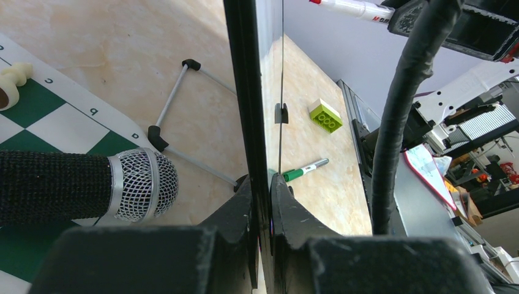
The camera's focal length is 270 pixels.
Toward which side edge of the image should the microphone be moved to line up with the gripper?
right

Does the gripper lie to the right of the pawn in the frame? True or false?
true

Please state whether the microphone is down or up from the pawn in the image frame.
down

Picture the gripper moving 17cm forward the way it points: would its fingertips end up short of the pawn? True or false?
false

